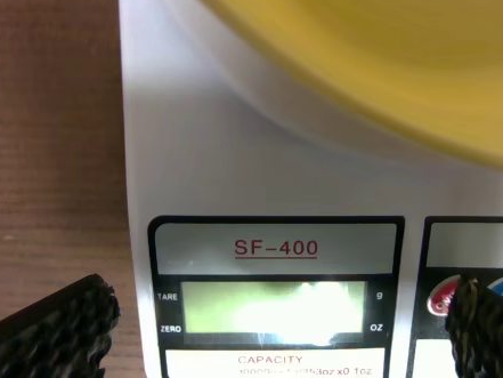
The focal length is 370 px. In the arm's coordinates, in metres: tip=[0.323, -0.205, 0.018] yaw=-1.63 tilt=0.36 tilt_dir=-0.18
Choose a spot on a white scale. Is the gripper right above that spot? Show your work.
White scale: pixel (305, 241)
Going straight down, the gripper lands at: (282, 291)
Gap right in the image ≈ 0.006 m
Gap up in the image ≈ 0.015 m
Image right, in the arm's axes = (cos(yaw), sin(yaw)) = (cos(-1.63), sin(-1.63)) = (-0.059, -0.998)
Image up, in the arm's axes = (-sin(yaw), cos(yaw)) = (0.998, -0.059)
Move = gap right × image right + gap up × image up = 0.006 × (-0.059, -0.998) + 0.015 × (0.998, -0.059) = (0.015, -0.007) m
Goal = tip + move = (0.323, -0.205) + (0.015, -0.007) = (0.338, -0.212) m
Length of the move = √(0.015² + (-0.007)²) = 0.017 m
Lined up (within 0.02 m)? 0.017 < 0.02, so yes
